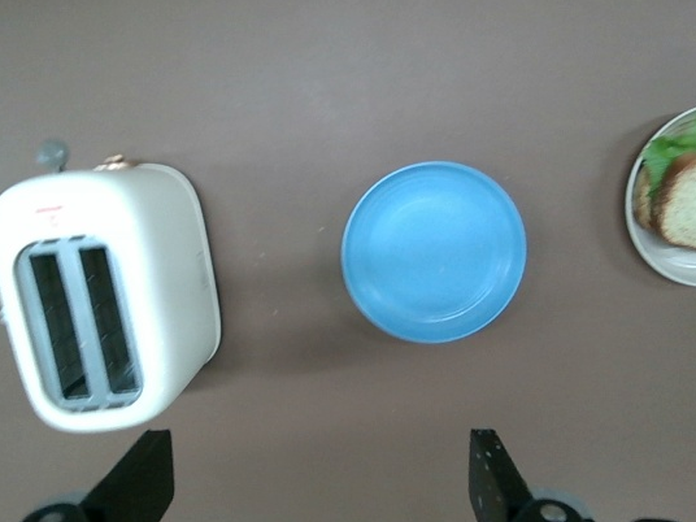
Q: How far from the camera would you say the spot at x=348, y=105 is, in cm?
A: approx. 53.6 centimeters
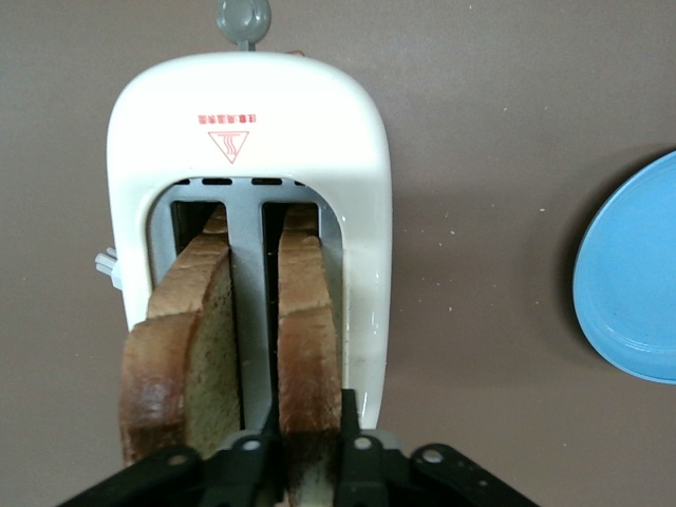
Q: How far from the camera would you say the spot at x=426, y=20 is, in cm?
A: approx. 29.2 centimeters
